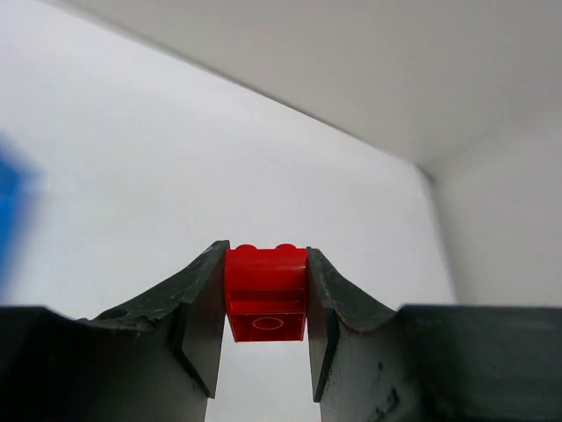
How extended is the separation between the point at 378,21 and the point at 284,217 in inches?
12.72

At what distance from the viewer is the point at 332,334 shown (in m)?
0.06

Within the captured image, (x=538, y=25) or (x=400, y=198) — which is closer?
(x=538, y=25)

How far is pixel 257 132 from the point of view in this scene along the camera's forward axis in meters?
0.59

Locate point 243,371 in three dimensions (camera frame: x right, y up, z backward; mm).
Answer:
(-47, -199, -435)

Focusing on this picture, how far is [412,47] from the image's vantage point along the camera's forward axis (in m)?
0.54

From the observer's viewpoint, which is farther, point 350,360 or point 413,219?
point 413,219

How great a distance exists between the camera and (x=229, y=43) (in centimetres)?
54.5

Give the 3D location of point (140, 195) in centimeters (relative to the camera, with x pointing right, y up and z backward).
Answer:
(-17.6, 2.3, -43.1)

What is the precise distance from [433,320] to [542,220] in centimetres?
96.0

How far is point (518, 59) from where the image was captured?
1.779ft

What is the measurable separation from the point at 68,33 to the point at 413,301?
0.73 metres

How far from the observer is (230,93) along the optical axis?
0.58 meters

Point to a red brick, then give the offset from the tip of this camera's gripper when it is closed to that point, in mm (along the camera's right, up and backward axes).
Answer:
(266, 291), offset (1, -12, 20)

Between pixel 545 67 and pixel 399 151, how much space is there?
0.985ft

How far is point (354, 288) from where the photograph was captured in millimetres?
95

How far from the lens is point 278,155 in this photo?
603 mm

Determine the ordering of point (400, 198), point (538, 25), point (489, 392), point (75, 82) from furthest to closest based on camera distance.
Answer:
point (400, 198) > point (538, 25) > point (75, 82) > point (489, 392)
